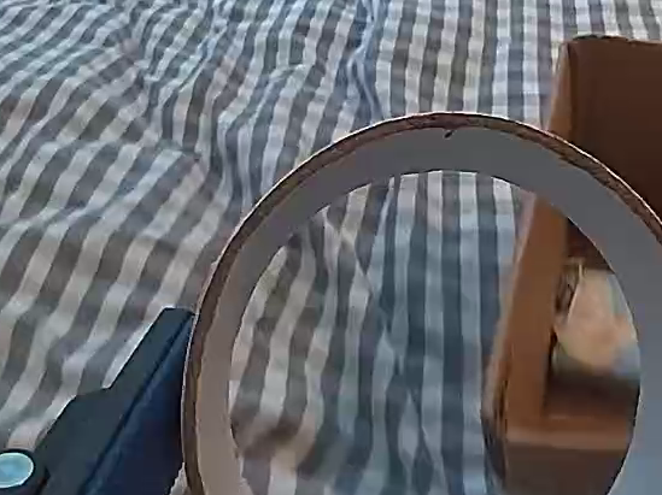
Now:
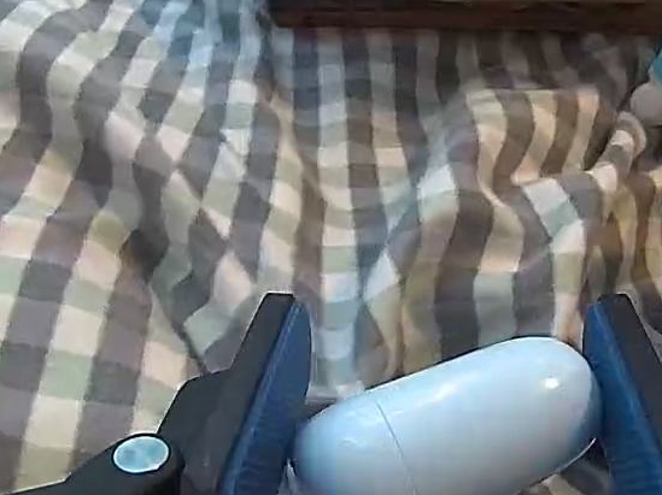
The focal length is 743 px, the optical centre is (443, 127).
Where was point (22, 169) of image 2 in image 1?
out of view
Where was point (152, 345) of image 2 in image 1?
out of view
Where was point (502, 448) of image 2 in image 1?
out of view
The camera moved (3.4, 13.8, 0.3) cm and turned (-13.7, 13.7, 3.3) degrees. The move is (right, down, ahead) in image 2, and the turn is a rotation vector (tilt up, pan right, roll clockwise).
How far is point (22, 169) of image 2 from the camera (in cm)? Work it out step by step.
In image 1: out of view, so can't triangulate
Depth ≈ 15.1 cm
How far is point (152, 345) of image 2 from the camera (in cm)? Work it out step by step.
In image 1: out of view, so can't triangulate
Depth ≈ 13.6 cm
